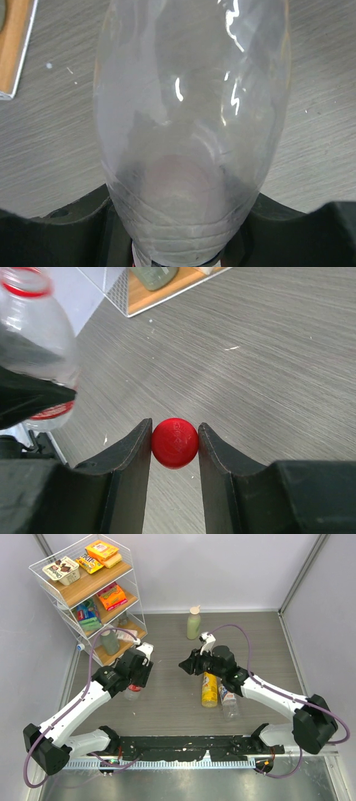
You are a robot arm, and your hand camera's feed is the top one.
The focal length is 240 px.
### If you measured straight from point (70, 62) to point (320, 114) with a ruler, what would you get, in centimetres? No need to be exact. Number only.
32

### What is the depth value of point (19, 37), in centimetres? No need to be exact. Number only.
31

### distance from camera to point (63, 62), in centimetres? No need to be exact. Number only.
32

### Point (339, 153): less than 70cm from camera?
Yes

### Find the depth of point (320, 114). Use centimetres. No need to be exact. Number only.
28

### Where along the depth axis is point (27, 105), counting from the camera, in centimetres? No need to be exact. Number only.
34

